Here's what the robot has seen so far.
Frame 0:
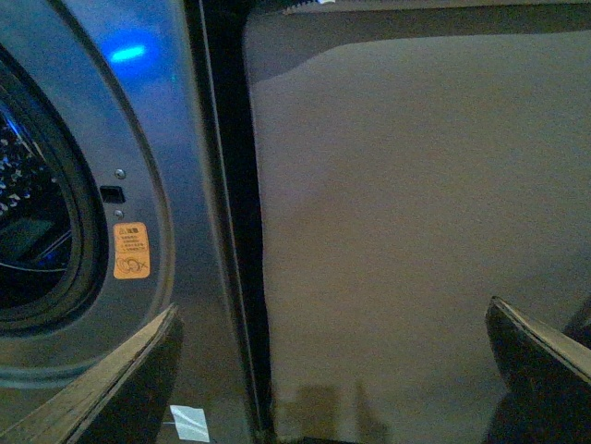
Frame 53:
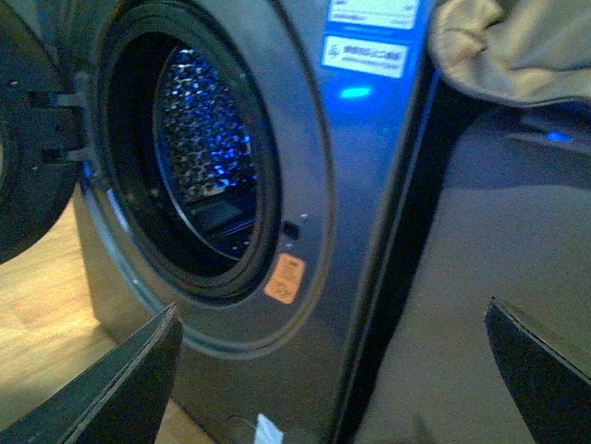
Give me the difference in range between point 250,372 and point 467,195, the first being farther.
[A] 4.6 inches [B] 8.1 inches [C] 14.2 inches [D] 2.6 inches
B
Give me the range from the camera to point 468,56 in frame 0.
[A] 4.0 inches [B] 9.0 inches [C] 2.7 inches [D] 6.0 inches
B
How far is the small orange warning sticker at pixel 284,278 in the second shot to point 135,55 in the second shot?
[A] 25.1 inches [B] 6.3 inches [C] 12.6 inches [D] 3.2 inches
C
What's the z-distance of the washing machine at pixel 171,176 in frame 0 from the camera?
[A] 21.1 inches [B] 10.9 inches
B
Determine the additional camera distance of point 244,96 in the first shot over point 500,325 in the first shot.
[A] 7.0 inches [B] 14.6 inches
A
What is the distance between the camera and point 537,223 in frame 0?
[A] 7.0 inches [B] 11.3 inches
B
